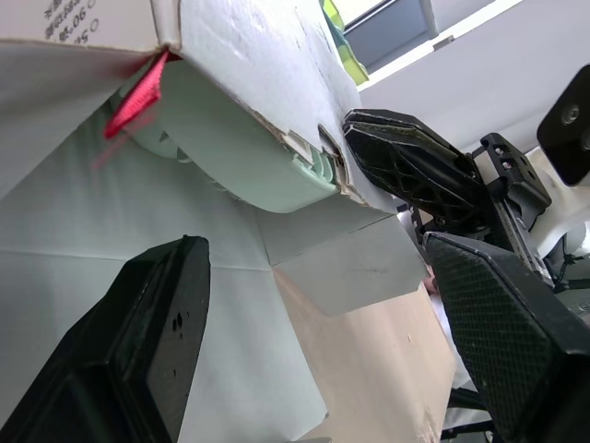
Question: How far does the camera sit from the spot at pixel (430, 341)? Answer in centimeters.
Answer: About 47.8 cm

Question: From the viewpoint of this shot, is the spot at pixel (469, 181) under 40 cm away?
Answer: Yep

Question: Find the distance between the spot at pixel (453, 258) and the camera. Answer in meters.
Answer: About 0.086 m

